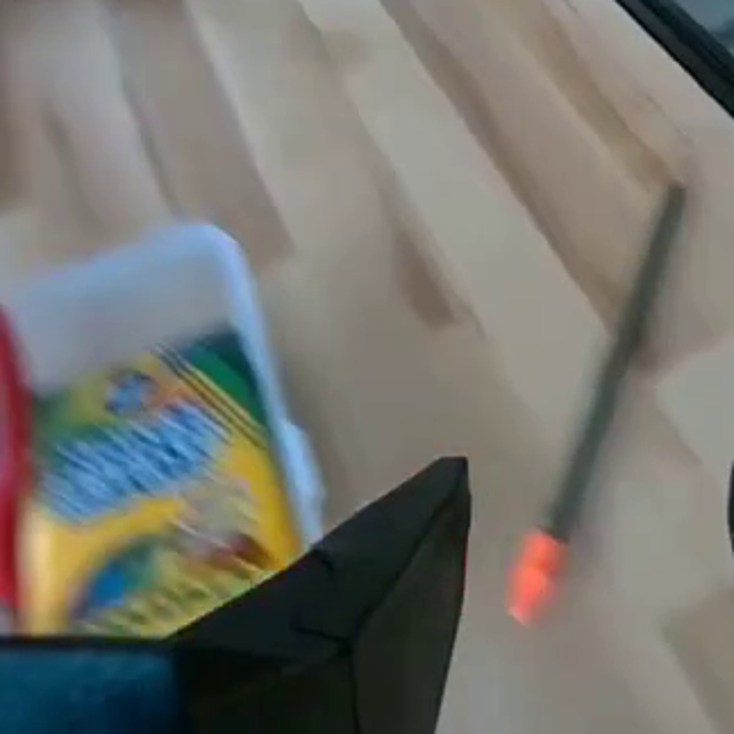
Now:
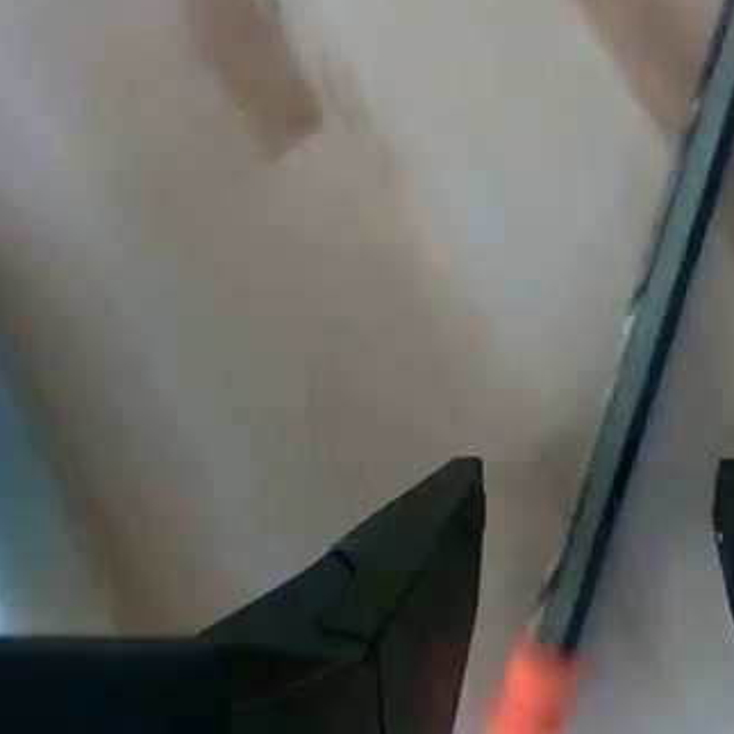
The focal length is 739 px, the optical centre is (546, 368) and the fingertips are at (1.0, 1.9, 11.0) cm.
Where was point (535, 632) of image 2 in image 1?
[546, 525]
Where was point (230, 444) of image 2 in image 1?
[394, 447]
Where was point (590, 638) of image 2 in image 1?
[576, 532]
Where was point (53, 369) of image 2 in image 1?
[312, 414]
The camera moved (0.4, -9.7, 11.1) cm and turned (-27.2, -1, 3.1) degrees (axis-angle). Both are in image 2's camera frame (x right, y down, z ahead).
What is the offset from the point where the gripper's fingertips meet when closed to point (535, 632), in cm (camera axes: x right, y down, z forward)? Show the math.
Match in image 1: (546, 525)
Lens distortion: small
Corrected for the turn = (546, 525) rotated by (27.2, 1, -3.1) degrees = (558, 167)
Parallax in y = 167 - 632 = -465 px
Pixels from centre = 167 - 368 = -201 px
Depth = (focal length * move down - pixels from centre * move ahead) / parallax = (739 * (-9.7) - (-201) * 11.1) / (-465) = (-7168.3 - (-2231.1)) / (-465) = -4937.2 / (-465) = 10.6 cm
Right of the camera = (x - centre x) * depth / focal length = (535 - 546) * 10.6 / 739 = -0.2 cm
Down from the camera = (y - centre y) * depth / focal length = (632 - 368) * 10.6 / 739 = 3.8 cm
From the fingertips = (right, down, depth) - fingertips = (-0.2, 3.8, 10.6) - (1.0, 1.9, 11.0) = (-1.2, 1.9, -0.4) cm
Between the fingers? maybe
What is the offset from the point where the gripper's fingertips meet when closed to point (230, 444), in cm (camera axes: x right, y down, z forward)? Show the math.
Match in image 1: (394, 447)
Lens distortion: small
Corrected for the turn = (394, 447) rotated by (27.2, 1, -3.1) degrees = (393, 92)
Parallax in y = 92 - 444 = -352 px
Pixels from centre = 92 - 368 = -276 px
Depth = (focal length * move down - pixels from centre * move ahead) / parallax = (739 * (-9.7) - (-276) * 11.1) / (-352) = (-7168.3 - (-3063.6)) / (-352) = -4104.7 / (-352) = 11.7 cm
Right of the camera = (x - centre x) * depth / focal length = (230 - 546) * 11.7 / 739 = -5.0 cm
Down from the camera = (y - centre y) * depth / focal length = (444 - 368) * 11.7 / 739 = 1.2 cm
From the fingertips = (right, down, depth) - fingertips = (-5.0, 1.2, 11.7) - (1.0, 1.9, 11.0) = (-6.0, -0.7, 0.7) cm
Between the fingers? no
